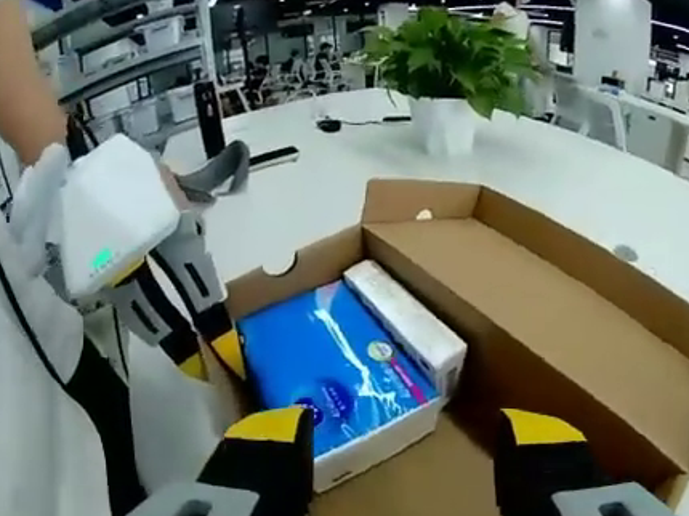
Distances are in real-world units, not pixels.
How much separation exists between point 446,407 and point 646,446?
0.487 ft

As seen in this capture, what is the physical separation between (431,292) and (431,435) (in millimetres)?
102

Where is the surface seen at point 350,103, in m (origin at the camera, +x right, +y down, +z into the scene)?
(0.009, -0.643, 1.309)

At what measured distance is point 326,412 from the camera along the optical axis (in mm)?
175

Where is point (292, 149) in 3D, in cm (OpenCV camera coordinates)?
(-12.6, -25.1, 75.8)

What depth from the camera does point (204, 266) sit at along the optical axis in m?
0.202

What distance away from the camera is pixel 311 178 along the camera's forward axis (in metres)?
0.624

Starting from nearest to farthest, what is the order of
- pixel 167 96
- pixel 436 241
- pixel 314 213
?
pixel 436 241 → pixel 314 213 → pixel 167 96

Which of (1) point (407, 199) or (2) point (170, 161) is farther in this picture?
(2) point (170, 161)

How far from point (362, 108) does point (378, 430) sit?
120.6cm

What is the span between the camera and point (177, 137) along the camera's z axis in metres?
1.286

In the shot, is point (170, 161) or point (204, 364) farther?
point (170, 161)

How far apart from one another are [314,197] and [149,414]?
40.8 cm

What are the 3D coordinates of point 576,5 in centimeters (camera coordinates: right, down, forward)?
(343.7, -407.7, 325.3)

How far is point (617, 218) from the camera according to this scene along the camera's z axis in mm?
408

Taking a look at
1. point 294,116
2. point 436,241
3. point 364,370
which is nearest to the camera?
point 364,370

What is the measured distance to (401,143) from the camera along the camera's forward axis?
0.761 meters

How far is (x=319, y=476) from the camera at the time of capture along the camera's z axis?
0.544 ft

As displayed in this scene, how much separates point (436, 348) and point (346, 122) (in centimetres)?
92.5

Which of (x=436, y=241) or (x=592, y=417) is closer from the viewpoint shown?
(x=592, y=417)

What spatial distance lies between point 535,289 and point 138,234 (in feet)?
0.854

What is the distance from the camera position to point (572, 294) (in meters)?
0.226

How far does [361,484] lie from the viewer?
18.6 centimetres
